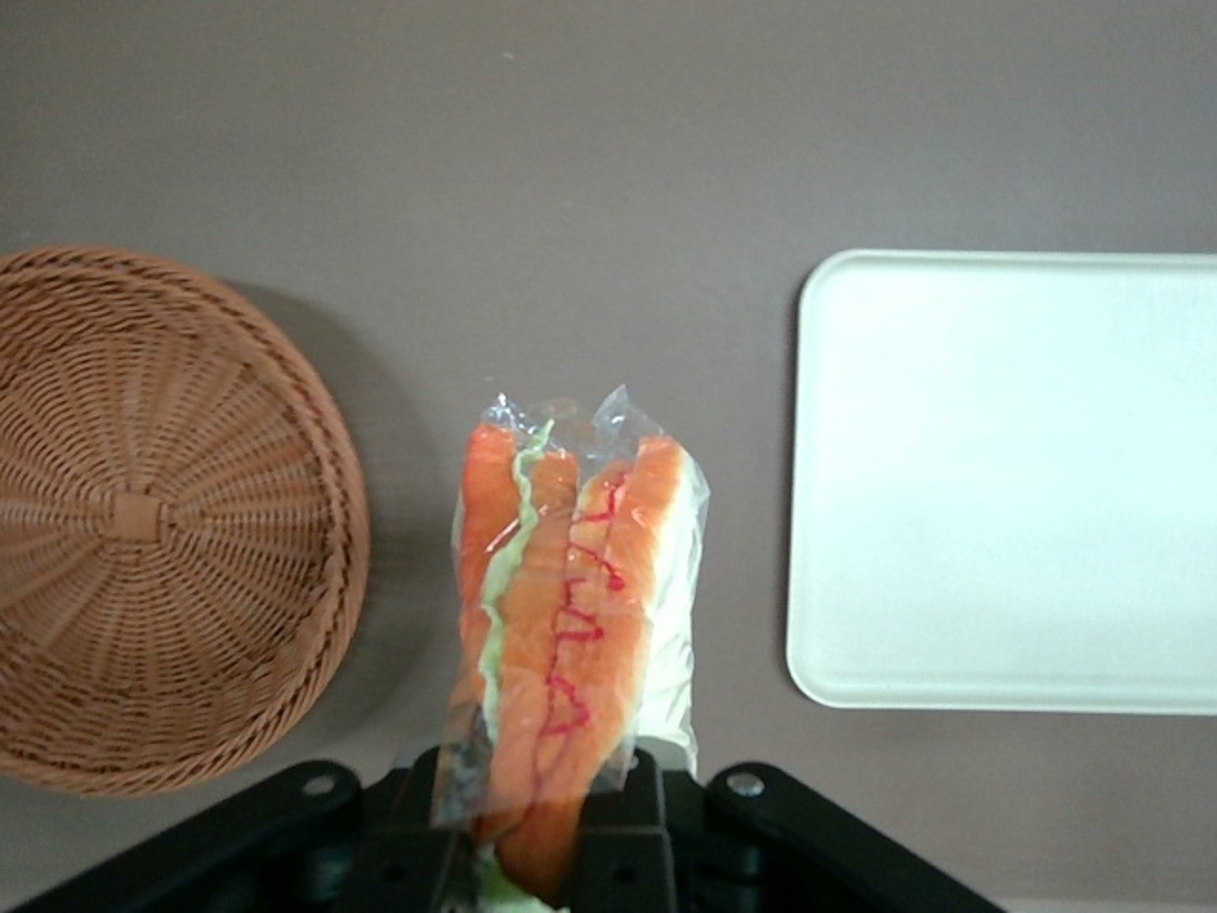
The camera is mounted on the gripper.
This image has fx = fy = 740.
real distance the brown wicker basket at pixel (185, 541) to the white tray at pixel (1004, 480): 0.479m
